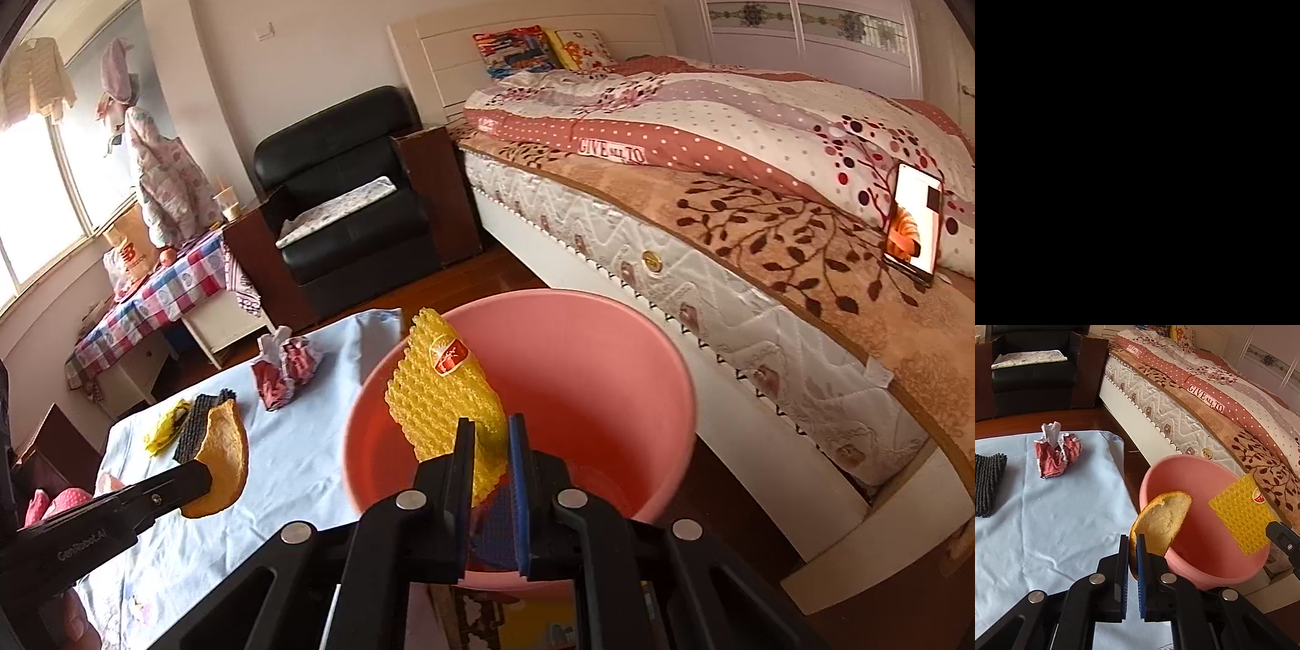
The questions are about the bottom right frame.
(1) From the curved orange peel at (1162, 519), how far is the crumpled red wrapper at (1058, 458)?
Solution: approx. 188 millimeters
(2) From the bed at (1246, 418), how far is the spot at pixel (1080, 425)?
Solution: approx. 982 millimeters
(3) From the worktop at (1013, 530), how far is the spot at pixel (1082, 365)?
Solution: approx. 1199 millimeters
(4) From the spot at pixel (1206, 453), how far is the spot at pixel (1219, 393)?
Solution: approx. 230 millimeters
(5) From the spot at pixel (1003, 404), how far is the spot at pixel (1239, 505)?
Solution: approx. 1335 millimeters
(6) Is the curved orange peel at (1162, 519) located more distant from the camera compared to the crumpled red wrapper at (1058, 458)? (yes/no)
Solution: no
